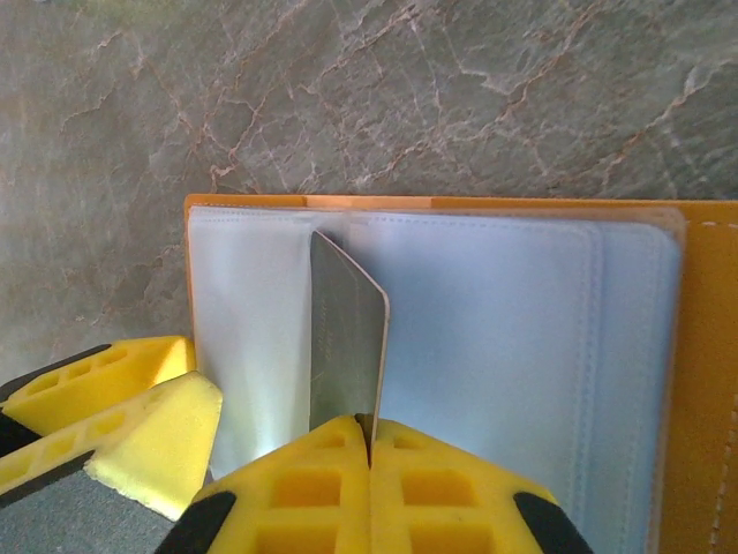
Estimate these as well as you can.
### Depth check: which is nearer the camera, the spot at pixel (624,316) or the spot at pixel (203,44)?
spot at pixel (624,316)

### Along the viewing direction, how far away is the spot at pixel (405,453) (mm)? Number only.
75

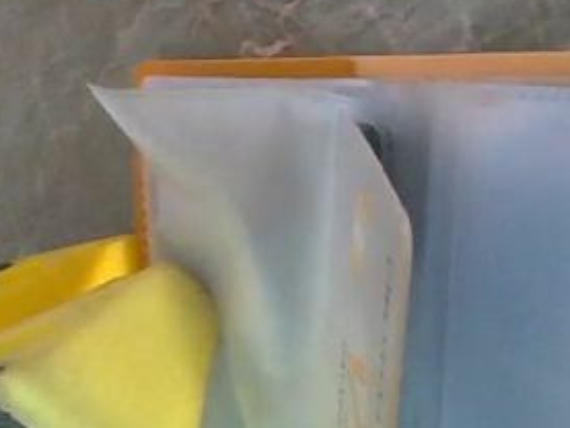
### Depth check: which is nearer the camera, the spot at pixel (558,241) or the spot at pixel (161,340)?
spot at pixel (558,241)

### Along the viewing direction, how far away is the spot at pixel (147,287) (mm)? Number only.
138

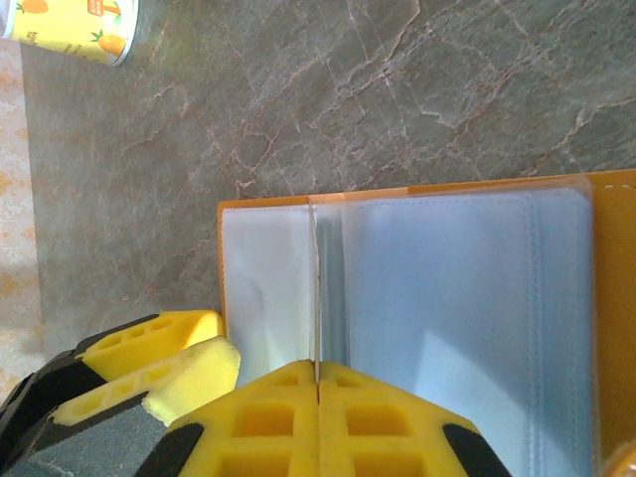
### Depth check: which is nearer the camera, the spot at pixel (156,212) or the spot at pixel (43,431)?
spot at pixel (43,431)

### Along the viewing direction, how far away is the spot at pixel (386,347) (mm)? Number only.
116

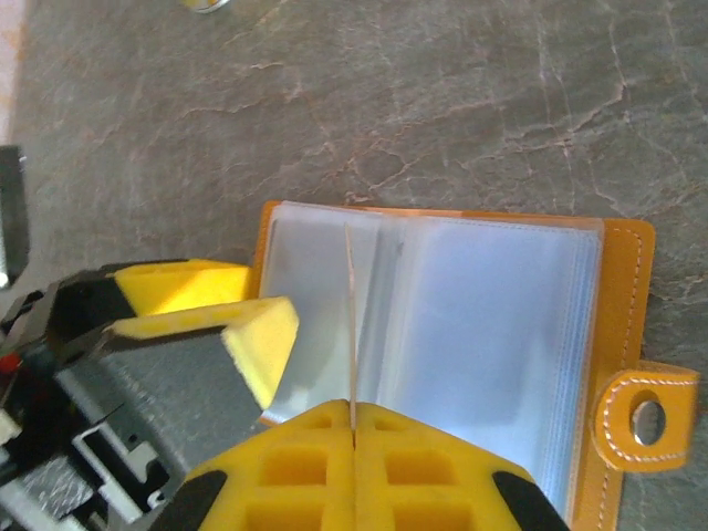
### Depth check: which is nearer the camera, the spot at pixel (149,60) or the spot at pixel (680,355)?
spot at pixel (680,355)

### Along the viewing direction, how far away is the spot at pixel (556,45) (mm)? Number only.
144

